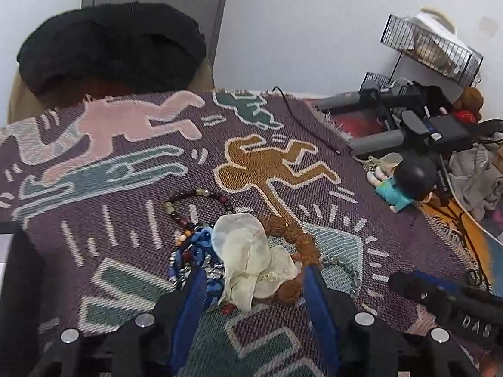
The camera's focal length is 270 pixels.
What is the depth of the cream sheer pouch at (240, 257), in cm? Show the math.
Real size ≈ 7.3 cm
Endpoints: (214, 224), (271, 296)
Apparent size = sqrt((271 - 214)^2 + (296 - 224)^2) = 92 px
Distance from the camera = focal length * real size / apparent size = 270 * 7.3 / 92 = 21.4 cm
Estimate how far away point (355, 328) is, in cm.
7.6
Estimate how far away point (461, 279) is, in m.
0.285
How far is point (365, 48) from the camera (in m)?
0.775
